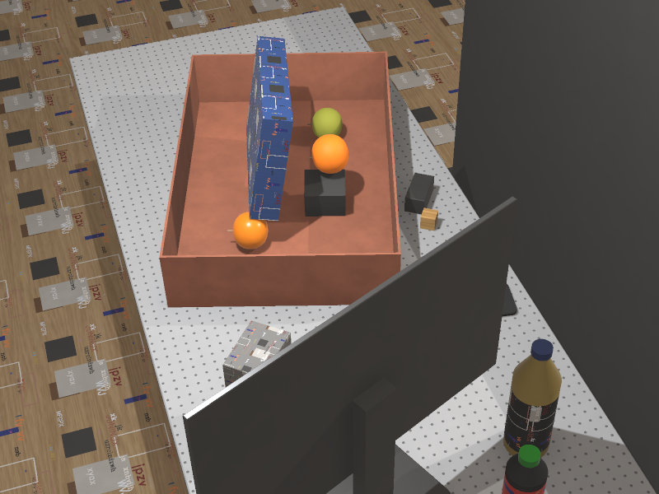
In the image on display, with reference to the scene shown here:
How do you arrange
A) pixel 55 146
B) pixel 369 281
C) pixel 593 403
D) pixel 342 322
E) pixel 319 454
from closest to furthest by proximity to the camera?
pixel 342 322, pixel 319 454, pixel 593 403, pixel 369 281, pixel 55 146

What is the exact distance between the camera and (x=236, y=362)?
158.3 cm

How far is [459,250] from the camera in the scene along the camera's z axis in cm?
138.4

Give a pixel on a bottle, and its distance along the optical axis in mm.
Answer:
(533, 400), 1561 mm

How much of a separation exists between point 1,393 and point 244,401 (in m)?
1.69

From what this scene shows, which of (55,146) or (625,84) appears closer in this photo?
(625,84)

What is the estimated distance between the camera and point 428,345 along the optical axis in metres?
1.46

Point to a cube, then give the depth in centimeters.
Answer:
[428,219], 201.7 centimeters

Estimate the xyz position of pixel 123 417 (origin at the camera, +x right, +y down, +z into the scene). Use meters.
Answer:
(-0.502, 0.416, 2.677)

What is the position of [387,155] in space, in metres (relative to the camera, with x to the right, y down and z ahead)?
(0.116, -0.183, 2.192)

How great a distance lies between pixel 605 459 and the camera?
5.437ft

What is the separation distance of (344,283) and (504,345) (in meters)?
0.29

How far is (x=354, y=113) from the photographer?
90.39 inches

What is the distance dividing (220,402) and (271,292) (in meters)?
0.69

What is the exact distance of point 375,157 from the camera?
7.176 feet

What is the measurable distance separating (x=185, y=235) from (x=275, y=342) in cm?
49.0

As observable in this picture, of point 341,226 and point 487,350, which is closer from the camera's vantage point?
point 487,350

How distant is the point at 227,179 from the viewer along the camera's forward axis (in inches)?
84.55

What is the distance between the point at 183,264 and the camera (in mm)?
1832
